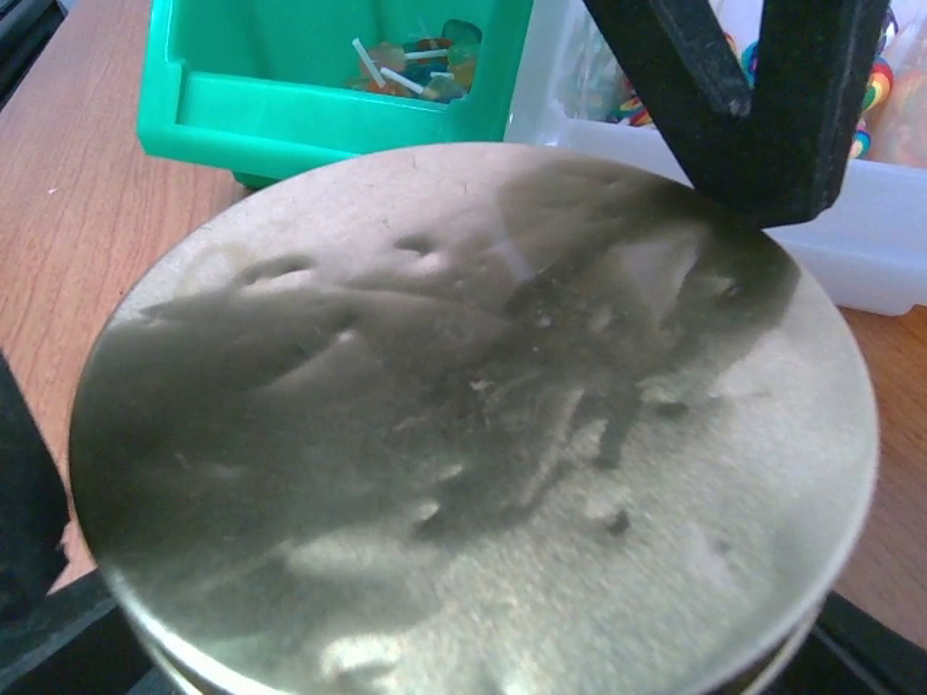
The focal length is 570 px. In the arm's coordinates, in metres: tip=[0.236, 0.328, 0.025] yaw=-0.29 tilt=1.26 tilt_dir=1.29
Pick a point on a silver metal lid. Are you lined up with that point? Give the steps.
Silver metal lid: at (458, 419)
Going straight down, the gripper lands at: (470, 547)
Error right in the image ≈ 0.001 m
Error up in the image ≈ -0.009 m (measured in the arm's xy plane; from this camera angle, the point appears above the landing spot)
Image right, in the arm's axes = (cos(yaw), sin(yaw)) = (cos(-0.29), sin(-0.29)) = (0.958, -0.286)
Image up, in the arm's axes = (-sin(yaw), cos(yaw)) = (0.286, 0.958)
Move = error right × image right + error up × image up = 0.001 × (0.958, -0.286) + (-0.009) × (0.286, 0.958) = (-0.002, -0.009) m
New position = tip + move = (0.236, 0.328) + (-0.002, -0.009) = (0.234, 0.319) m
Length of the move = √((-0.002)² + (-0.009)²) = 0.009 m
Lined up (within 0.02 m)? 0.009 < 0.02, so yes
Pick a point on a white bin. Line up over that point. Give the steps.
White bin: at (863, 249)
Going straight down, the gripper lands at: (470, 547)
Error right in the image ≈ 0.086 m
Error up in the image ≈ 0.058 m
Image right, in the arm's axes = (cos(yaw), sin(yaw)) = (cos(-0.29), sin(-0.29)) = (0.958, -0.286)
Image up, in the arm's axes = (-sin(yaw), cos(yaw)) = (0.286, 0.958)
Move = error right × image right + error up × image up = 0.086 × (0.958, -0.286) + 0.058 × (0.286, 0.958) = (0.099, 0.031) m
New position = tip + move = (0.236, 0.328) + (0.099, 0.031) = (0.335, 0.359) m
Length of the move = √(0.099² + 0.031²) = 0.104 m
Lined up before moving (within 0.02 m)? 0.104 ≥ 0.02, so no
